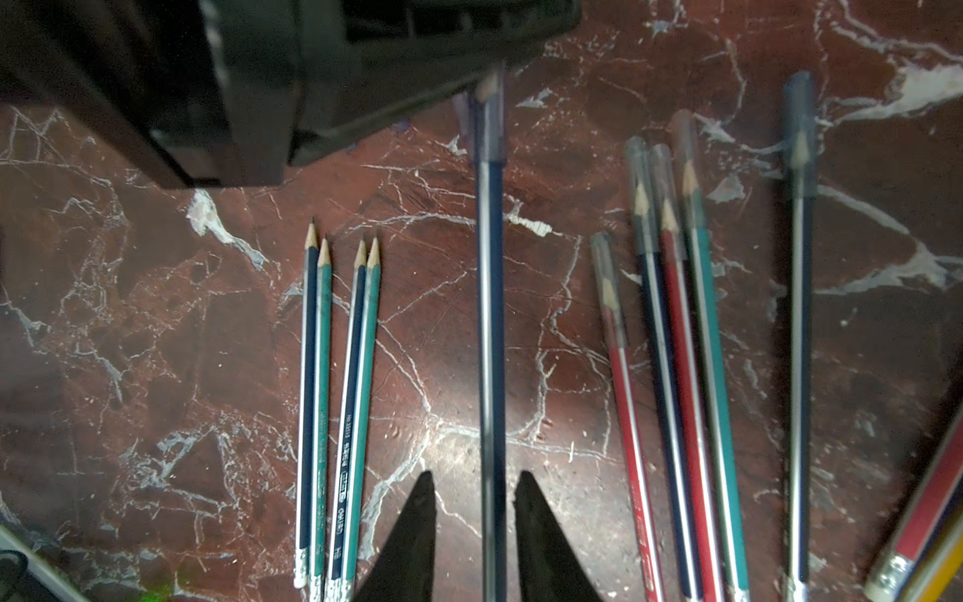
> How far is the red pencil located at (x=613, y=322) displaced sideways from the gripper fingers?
Roughly 5.9 centimeters right for the red pencil located at (x=613, y=322).
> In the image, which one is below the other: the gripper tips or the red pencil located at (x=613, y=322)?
In the image, the gripper tips are below the red pencil located at (x=613, y=322).
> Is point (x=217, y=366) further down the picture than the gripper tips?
No.
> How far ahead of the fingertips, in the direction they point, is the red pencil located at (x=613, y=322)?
Roughly 6.4 centimeters ahead of the tips.
